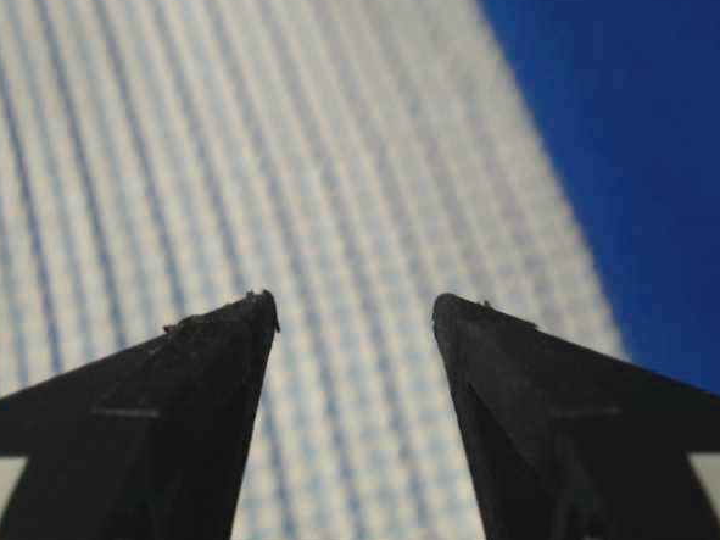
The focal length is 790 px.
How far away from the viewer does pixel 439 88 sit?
0.41m

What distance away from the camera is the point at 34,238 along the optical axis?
35.4 cm

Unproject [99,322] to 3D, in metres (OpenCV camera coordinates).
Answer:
(-0.113, 0.023, 0.343)

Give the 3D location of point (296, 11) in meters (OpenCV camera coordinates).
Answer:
(-0.033, -0.134, 0.414)

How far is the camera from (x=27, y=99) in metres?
0.38

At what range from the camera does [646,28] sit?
444 mm

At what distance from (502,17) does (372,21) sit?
0.238 feet

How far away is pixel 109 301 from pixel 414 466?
151 mm

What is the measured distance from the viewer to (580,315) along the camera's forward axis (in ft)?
1.23

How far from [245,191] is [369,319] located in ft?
0.28

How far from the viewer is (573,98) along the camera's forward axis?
42.0cm

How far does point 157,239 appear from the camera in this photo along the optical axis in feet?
1.18

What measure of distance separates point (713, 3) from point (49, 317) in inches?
15.59

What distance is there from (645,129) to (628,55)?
0.05 metres

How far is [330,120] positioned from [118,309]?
0.14m

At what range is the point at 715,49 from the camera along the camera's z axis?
445 millimetres

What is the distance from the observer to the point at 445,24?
42.4 centimetres

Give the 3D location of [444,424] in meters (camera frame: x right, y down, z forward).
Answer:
(0.037, 0.068, 0.345)
